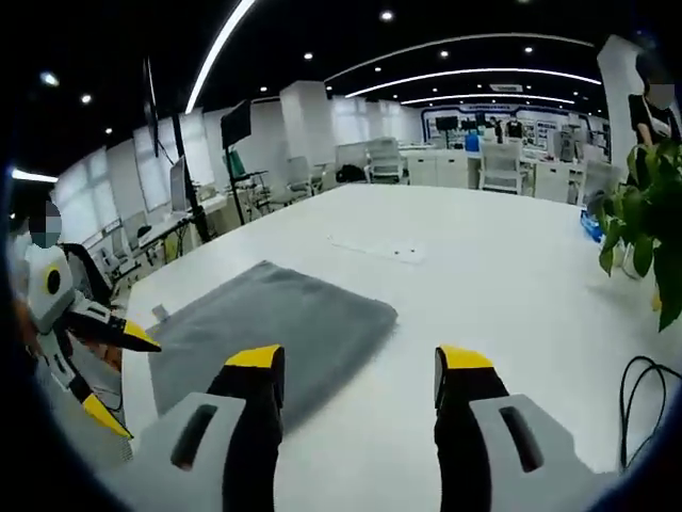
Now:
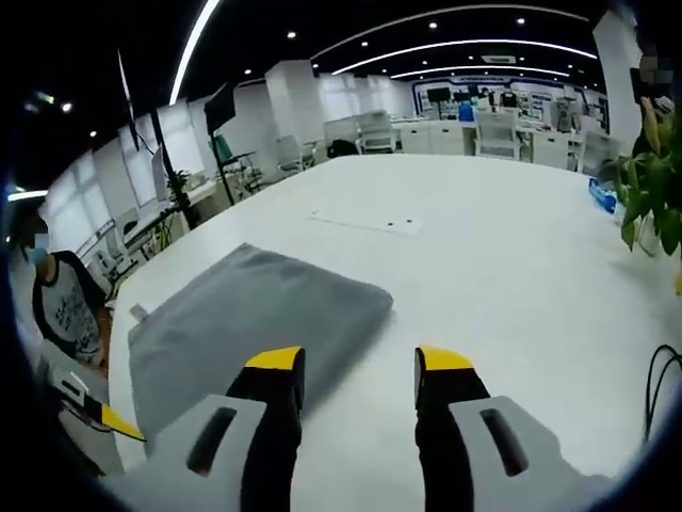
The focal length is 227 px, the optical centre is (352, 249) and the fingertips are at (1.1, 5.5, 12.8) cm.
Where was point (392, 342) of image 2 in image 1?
[396, 351]
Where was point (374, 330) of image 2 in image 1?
[380, 339]
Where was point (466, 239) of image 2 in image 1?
[461, 267]
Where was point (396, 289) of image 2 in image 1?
[400, 307]
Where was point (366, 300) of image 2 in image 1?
[375, 314]
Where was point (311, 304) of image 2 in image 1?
[329, 316]
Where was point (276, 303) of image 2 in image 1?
[298, 314]
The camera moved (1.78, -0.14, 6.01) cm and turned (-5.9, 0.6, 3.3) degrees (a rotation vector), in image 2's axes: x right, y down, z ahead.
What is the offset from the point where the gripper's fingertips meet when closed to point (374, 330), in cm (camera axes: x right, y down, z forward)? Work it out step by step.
In image 1: (380, 339)
Lens distortion: too large to triangulate
Depth by eye ≈ 21.3 cm
Right of the camera ≈ 2.2 cm
Down from the camera ≈ 7.9 cm
Offset = (right, down, depth) − fingertips = (2.2, 7.9, 21.3) − (1.1, 5.5, 12.8) = (1.1, 2.4, 8.5) cm
Between the fingers? no
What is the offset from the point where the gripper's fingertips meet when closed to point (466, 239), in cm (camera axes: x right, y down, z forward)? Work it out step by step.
In image 1: (461, 267)
Lens distortion: small
Corrected for the turn = (461, 267) rotated by (5.9, -0.6, -3.3) degrees = (458, 237)
Shift in x = 458 − 466 = -8 px, too small to triangulate
Depth by eye ≈ 30.4 cm
Right of the camera ≈ 16.8 cm
Down from the camera ≈ -1.5 cm
Offset = (right, down, depth) − fingertips = (16.8, -1.5, 30.4) − (1.1, 5.5, 12.8) = (15.7, -7.0, 17.6) cm
Between the fingers? no
